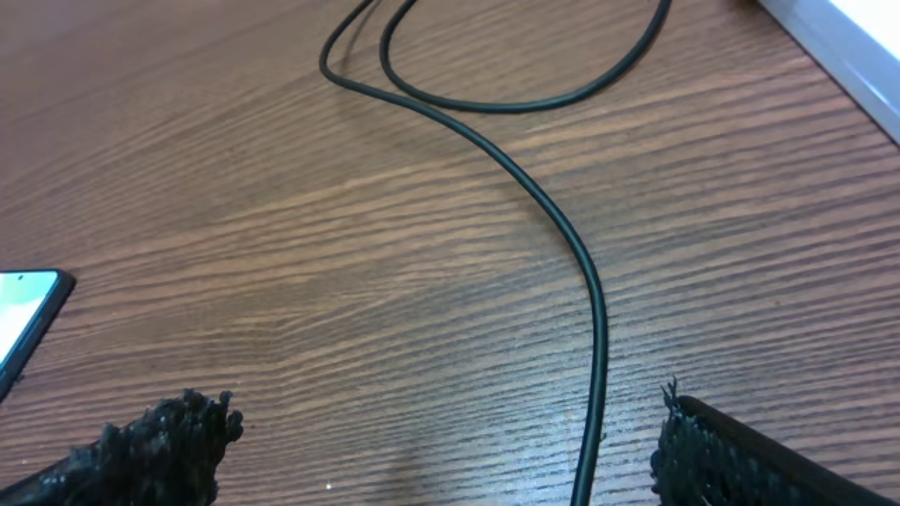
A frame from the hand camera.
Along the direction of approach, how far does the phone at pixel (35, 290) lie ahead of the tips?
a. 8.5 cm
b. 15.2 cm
b
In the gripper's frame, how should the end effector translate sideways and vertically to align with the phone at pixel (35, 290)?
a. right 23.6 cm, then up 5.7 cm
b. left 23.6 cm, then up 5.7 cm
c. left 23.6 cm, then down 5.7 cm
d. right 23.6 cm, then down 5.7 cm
c
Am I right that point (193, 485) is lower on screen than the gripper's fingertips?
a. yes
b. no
a
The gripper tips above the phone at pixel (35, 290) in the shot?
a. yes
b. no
b
